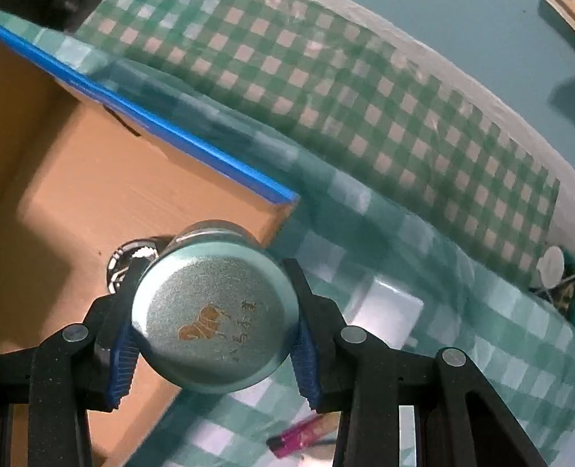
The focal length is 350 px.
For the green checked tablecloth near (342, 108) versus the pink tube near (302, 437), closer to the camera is the pink tube.
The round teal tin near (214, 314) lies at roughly 0.082 metres from the camera.
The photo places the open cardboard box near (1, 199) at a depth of 0.229 metres.
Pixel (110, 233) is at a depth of 0.244 metres.
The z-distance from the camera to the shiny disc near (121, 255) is 0.219 metres.
